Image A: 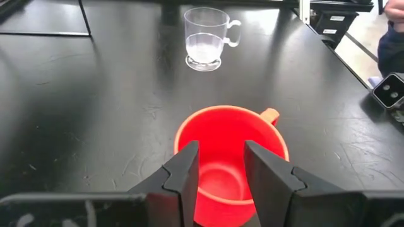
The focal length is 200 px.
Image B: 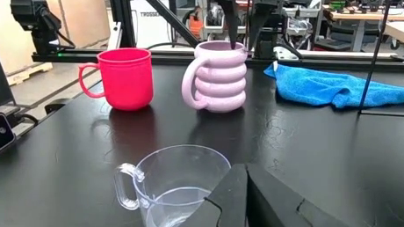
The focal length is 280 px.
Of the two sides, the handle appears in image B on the left.
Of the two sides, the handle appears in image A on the right.
